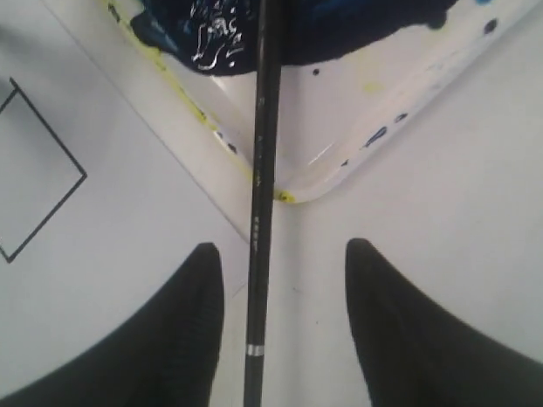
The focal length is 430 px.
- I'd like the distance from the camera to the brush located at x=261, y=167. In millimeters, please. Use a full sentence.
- From the lens, the brush located at x=261, y=167 is about 244 mm away.
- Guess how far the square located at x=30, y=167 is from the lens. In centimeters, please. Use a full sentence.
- From the lens, the square located at x=30, y=167 is about 29.8 cm away.
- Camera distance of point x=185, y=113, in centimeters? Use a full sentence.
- From where the picture was taken, point x=185, y=113 is about 26.8 cm away.
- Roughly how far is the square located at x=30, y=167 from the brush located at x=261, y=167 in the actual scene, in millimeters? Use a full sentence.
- The 3D distance between the square located at x=30, y=167 and the brush located at x=261, y=167 comes to 168 mm.
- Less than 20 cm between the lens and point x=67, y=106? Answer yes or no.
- No
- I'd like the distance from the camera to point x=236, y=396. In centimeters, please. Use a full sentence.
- Seen from the camera, point x=236, y=396 lies at a depth of 25.0 cm.
